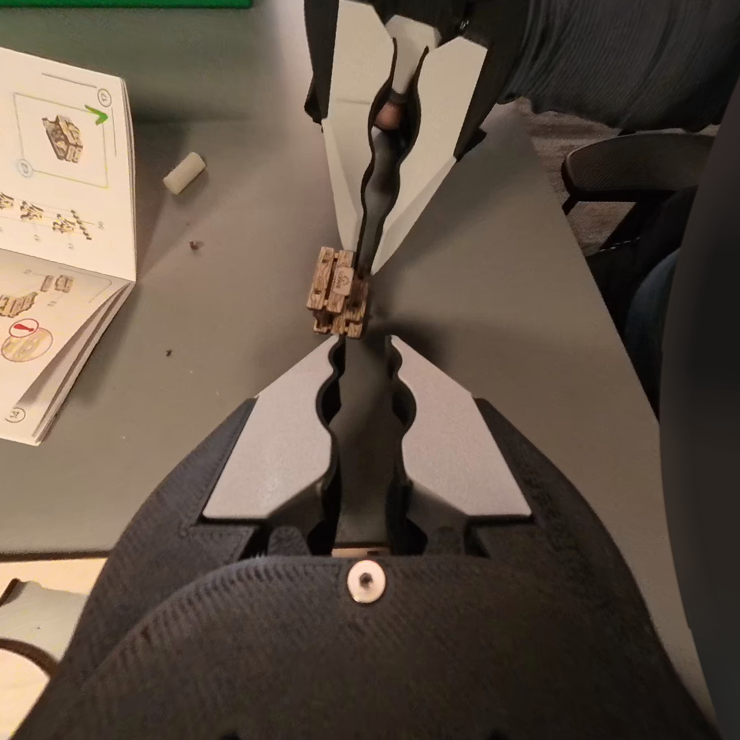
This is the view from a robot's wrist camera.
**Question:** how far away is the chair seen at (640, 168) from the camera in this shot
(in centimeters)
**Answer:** 35.1 centimeters

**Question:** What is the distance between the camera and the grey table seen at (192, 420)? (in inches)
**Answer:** 5.8 inches

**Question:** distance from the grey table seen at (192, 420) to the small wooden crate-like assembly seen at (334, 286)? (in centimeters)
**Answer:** 9.2 centimeters

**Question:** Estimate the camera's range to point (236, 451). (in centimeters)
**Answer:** 7.8 centimeters

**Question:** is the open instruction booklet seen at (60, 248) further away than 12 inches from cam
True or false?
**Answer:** false

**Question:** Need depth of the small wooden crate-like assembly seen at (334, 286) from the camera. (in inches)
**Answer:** 5.8 inches

